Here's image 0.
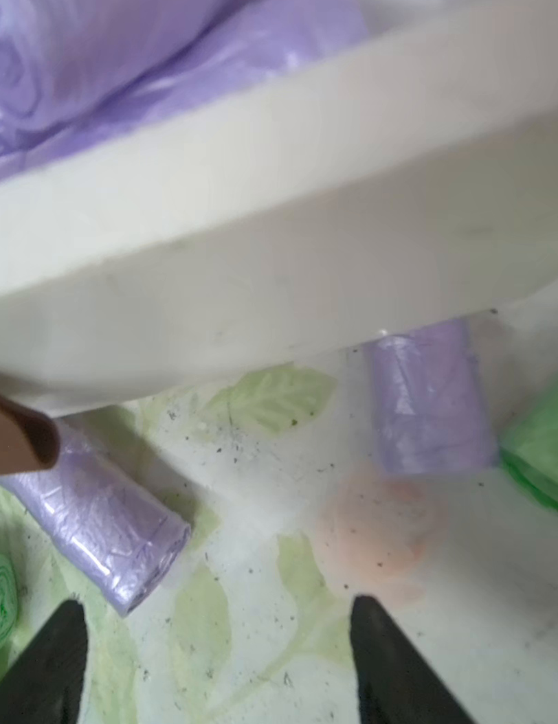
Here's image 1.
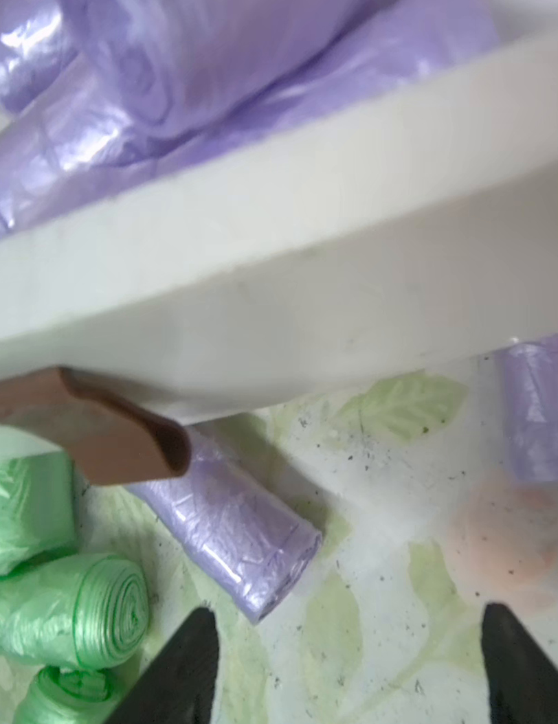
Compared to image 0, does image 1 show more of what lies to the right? no
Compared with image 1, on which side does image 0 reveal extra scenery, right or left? right
